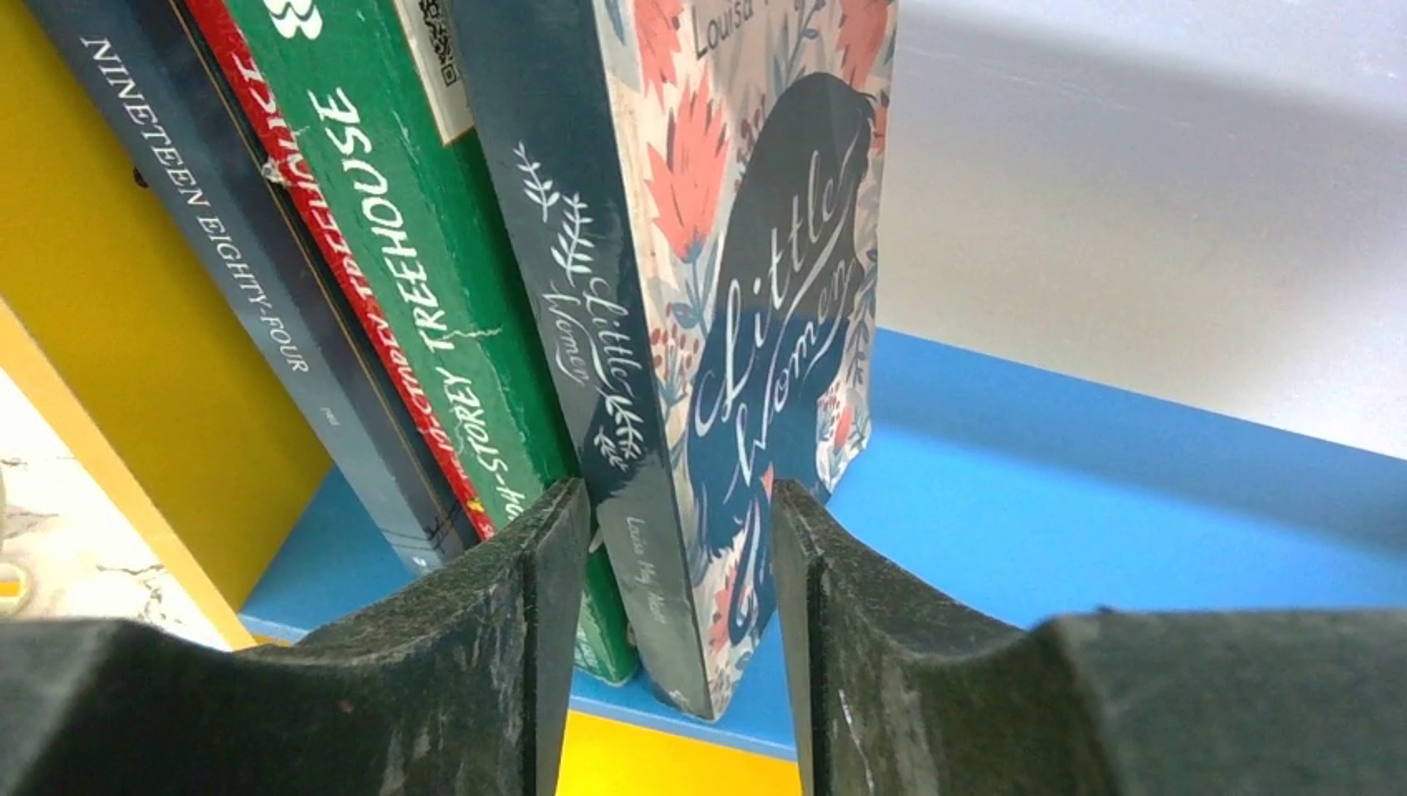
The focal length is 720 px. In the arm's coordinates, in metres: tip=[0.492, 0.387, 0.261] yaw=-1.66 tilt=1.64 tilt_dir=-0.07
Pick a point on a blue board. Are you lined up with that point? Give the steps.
Blue board: at (1057, 493)
Where the gripper would land if lowered vertically: (675, 491)
Error right in the picture: about 0.173 m
Error up in the picture: about 0.089 m
Picture right, in the arm's axes = (cos(yaw), sin(yaw)) = (cos(-1.66), sin(-1.66)) = (-0.089, -0.996)
Picture up, in the arm's axes = (-sin(yaw), cos(yaw)) = (0.996, -0.089)
Move = error right * picture right + error up * picture up = 0.173 * (-0.089, -0.996) + 0.089 * (0.996, -0.089) = (0.073, -0.180) m
New position = tip + move = (0.492, 0.387) + (0.073, -0.180) = (0.565, 0.207) m
Distance to move = sqrt(0.073^2 + (-0.180)^2) = 0.194 m
Lined up (within 0.02 m)? 0.194 >= 0.02, so no
